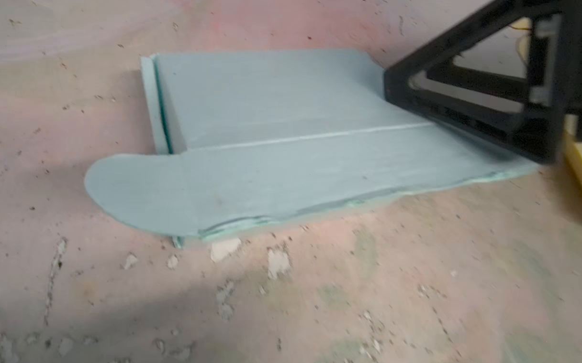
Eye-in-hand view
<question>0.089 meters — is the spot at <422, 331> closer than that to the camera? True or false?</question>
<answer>false</answer>
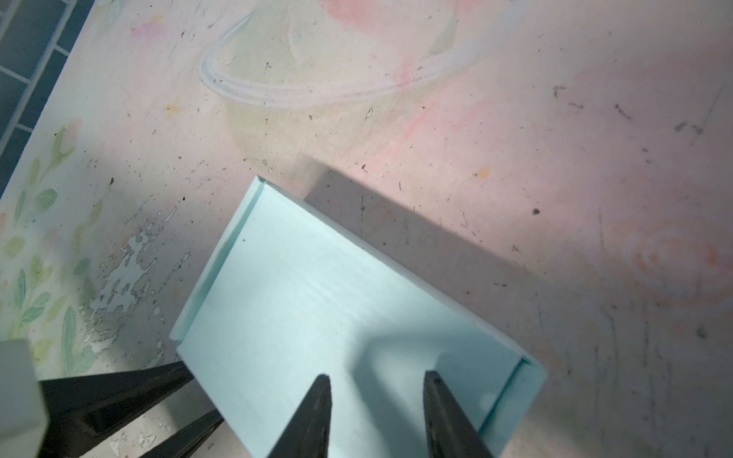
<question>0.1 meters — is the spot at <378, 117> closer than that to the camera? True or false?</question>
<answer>false</answer>
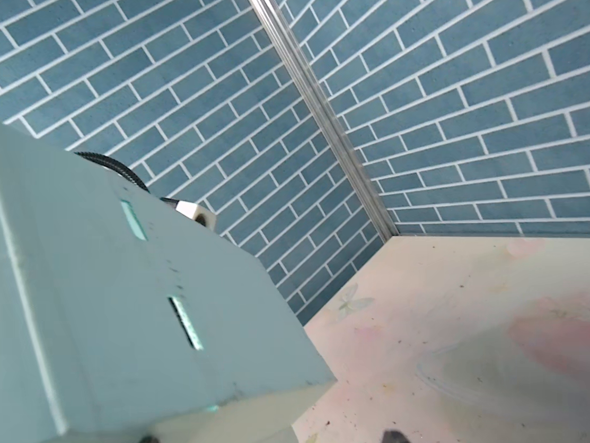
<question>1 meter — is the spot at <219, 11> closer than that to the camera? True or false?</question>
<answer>true</answer>
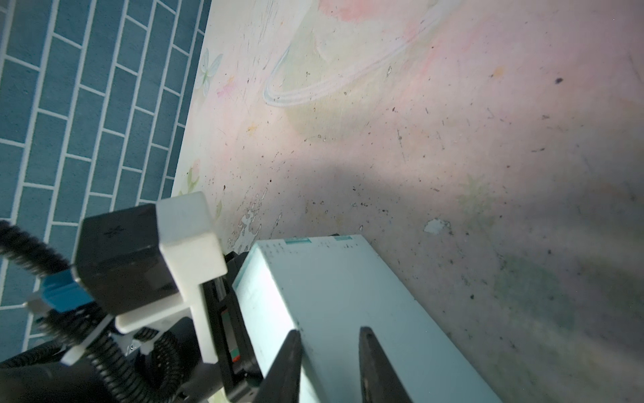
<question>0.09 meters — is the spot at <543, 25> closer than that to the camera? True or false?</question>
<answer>false</answer>
